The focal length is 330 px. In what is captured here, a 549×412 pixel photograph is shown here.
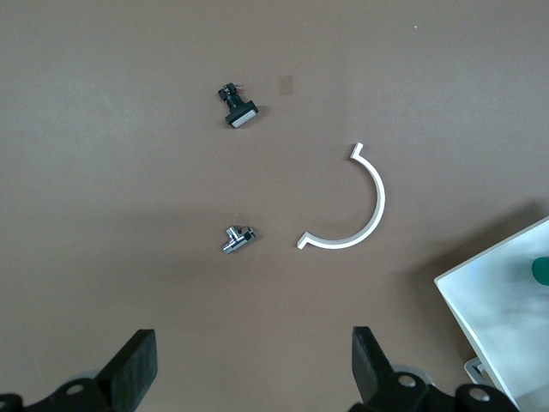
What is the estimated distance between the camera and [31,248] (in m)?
0.598

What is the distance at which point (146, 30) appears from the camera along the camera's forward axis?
526mm

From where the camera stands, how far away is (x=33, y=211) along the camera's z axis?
587 mm

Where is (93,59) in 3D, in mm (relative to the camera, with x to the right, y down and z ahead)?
(-301, -245, 539)

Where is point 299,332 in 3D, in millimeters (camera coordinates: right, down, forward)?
(40, 219, 592)

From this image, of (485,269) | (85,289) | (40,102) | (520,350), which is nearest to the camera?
(485,269)

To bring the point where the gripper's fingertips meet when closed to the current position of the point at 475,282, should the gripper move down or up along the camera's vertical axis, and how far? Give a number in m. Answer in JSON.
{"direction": "down", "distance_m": 0.045}

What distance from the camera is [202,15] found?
1.699ft

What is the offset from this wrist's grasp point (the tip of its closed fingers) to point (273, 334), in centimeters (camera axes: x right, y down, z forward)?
(0.3, 16.1, 43.2)

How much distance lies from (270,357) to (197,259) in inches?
8.77

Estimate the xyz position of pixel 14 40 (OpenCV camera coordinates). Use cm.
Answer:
(-43.0, -27.6, 54.1)

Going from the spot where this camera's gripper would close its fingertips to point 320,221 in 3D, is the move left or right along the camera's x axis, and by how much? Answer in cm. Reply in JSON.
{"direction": "right", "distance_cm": 8.3}

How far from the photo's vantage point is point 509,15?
0.492 metres

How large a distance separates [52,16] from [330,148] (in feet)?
1.627

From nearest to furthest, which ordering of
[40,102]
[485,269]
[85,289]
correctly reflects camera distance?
[485,269] < [40,102] < [85,289]

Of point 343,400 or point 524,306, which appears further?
point 343,400

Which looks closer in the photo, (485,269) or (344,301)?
(485,269)

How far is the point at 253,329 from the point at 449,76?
529 millimetres

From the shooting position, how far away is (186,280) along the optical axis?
0.590m

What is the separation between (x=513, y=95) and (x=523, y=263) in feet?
0.837

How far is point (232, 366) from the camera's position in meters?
0.612

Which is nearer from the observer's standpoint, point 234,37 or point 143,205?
point 234,37

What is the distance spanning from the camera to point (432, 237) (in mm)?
551

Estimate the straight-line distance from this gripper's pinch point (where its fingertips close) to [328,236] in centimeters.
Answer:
40.9

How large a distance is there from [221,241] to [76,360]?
37.3 centimetres

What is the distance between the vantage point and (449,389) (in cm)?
59.2

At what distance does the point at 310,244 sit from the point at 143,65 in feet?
1.317
